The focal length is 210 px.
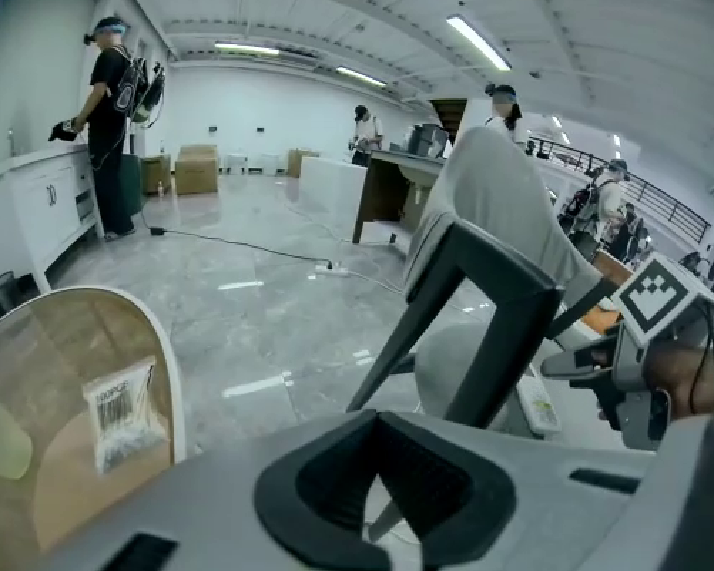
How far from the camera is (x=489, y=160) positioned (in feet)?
1.11

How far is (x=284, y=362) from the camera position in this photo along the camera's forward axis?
74.3cm

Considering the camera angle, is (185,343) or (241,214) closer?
(185,343)

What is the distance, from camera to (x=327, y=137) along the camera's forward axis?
199.85 inches

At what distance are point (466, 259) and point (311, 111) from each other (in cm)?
625.9

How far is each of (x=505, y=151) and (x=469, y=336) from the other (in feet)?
1.24

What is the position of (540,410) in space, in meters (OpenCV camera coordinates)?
(0.231, 0.154, 0.190)

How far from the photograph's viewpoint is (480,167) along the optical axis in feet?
1.09

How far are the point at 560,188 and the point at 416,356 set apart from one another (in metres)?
7.64

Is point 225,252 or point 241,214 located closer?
point 225,252

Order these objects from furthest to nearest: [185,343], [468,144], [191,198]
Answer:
[191,198], [185,343], [468,144]

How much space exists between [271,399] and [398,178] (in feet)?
5.65

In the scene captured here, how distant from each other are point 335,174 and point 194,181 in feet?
6.46

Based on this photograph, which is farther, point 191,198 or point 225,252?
point 191,198

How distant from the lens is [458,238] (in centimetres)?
17.1

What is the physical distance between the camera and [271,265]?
4.272 ft

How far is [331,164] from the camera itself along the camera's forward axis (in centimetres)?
248.8

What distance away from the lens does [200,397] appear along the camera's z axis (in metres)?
0.56

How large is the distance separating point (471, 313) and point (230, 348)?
51.88 inches

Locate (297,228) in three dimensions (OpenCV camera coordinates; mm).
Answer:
(-538, -516, 1922)

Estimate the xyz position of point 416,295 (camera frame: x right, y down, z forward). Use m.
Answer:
(0.067, 0.011, 0.235)

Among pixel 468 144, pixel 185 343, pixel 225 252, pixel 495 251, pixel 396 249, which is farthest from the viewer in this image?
pixel 396 249

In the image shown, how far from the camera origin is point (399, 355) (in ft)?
0.94
